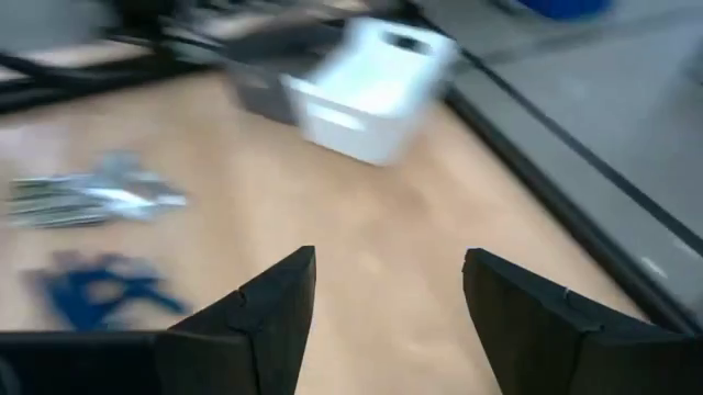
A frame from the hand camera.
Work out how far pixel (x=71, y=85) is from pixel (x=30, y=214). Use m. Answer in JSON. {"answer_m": 0.237}
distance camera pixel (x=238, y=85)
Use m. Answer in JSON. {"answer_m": 0.472}
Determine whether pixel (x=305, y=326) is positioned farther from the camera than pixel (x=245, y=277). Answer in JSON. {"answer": false}
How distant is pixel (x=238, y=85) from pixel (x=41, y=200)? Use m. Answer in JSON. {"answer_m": 0.262}
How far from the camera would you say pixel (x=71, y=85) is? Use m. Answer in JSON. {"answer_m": 0.522}
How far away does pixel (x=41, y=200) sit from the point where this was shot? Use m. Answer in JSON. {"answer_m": 0.395}
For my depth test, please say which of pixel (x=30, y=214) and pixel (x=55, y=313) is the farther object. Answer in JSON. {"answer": "pixel (x=30, y=214)"}
